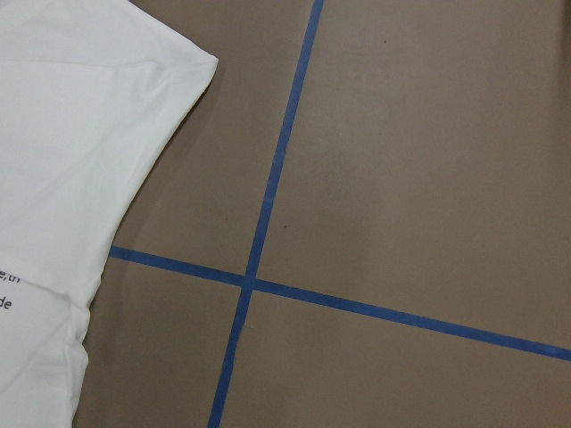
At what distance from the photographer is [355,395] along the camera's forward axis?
0.357m

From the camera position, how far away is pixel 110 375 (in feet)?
1.151

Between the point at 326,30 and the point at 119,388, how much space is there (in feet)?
1.264

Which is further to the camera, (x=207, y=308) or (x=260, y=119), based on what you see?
(x=260, y=119)

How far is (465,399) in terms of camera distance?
0.360 meters

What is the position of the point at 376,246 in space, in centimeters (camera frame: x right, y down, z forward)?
(8.2, 3.1, 38.0)

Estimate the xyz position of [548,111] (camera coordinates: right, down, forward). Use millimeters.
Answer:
(261, -101, 410)

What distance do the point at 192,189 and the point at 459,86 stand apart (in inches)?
11.10

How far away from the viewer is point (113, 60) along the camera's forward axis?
15.82 inches

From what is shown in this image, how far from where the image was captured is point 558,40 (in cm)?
42.5

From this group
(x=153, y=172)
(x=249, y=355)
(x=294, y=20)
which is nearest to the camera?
(x=249, y=355)

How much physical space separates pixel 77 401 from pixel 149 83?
0.291m

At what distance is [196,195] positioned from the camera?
0.382 meters

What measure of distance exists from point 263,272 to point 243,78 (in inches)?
7.48

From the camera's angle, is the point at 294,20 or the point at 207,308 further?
the point at 294,20

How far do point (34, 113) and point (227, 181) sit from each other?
0.193 metres

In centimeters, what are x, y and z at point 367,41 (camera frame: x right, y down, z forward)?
(8.1, -17.3, 41.6)

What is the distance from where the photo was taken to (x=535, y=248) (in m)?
0.386

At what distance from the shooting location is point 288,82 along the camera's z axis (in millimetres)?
405

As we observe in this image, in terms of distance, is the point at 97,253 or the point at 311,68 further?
the point at 311,68

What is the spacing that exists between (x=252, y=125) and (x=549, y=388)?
0.360 meters

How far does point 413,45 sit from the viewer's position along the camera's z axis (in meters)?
0.417

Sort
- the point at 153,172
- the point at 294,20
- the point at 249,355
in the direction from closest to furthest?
the point at 249,355, the point at 153,172, the point at 294,20
